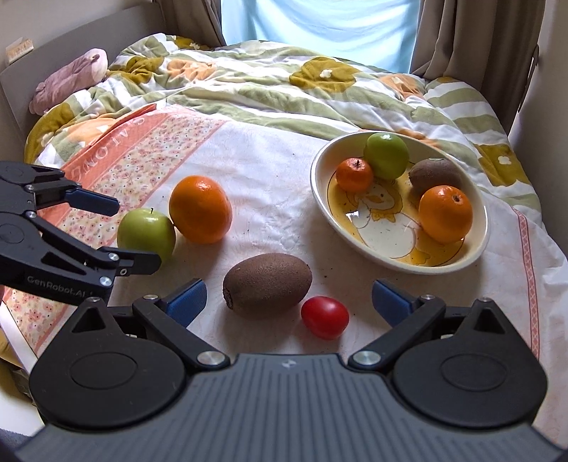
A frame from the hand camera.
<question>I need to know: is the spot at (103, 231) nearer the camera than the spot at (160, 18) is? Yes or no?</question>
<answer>yes</answer>
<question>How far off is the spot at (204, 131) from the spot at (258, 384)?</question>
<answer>378 mm</answer>
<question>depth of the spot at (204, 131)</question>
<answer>367 mm</answer>
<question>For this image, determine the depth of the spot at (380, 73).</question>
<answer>1023 mm</answer>
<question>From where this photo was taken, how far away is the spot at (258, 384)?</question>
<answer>48 mm</answer>
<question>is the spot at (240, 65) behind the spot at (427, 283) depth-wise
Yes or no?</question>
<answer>yes</answer>
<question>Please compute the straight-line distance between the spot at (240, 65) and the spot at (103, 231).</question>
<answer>998 mm</answer>
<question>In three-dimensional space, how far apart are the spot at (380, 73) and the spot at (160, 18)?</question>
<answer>1369 mm</answer>
